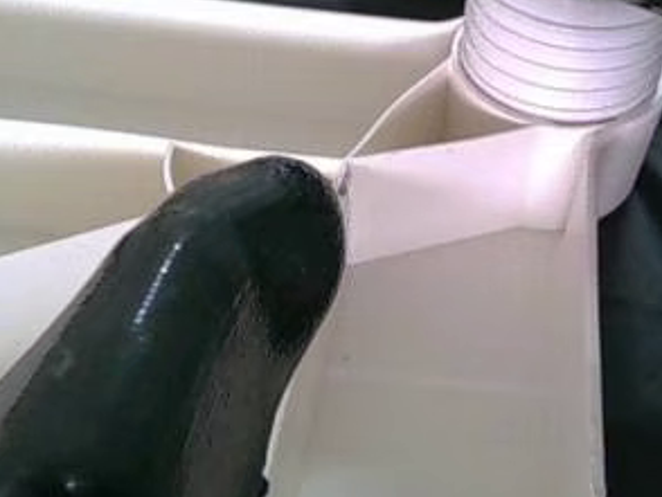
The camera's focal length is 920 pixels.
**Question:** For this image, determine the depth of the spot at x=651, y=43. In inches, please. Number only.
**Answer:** 8.0

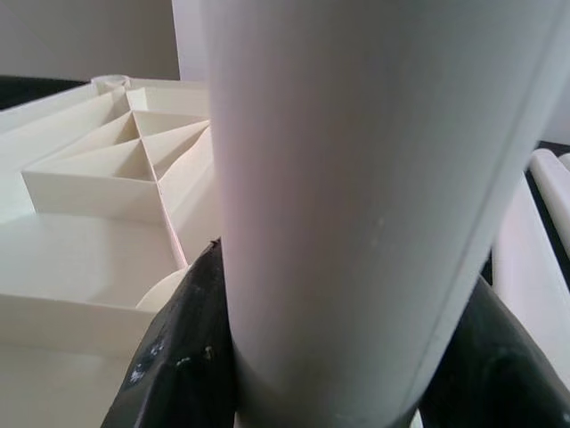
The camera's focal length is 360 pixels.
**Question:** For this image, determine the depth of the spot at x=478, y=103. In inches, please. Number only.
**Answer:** 1.9

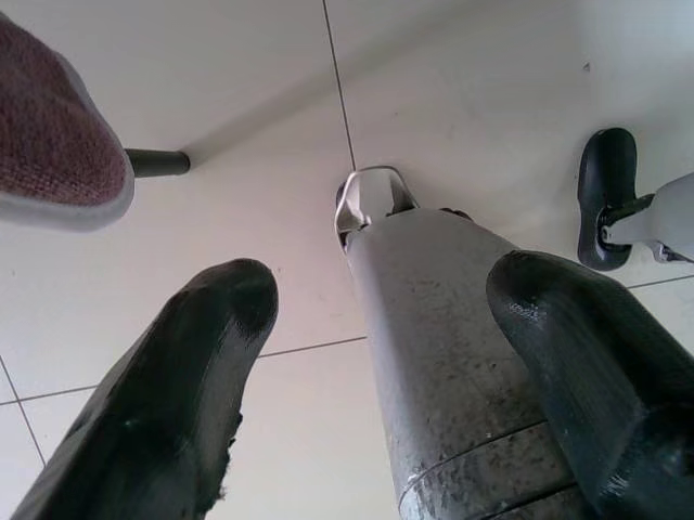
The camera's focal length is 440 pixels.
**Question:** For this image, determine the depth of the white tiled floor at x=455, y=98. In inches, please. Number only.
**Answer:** 23.7

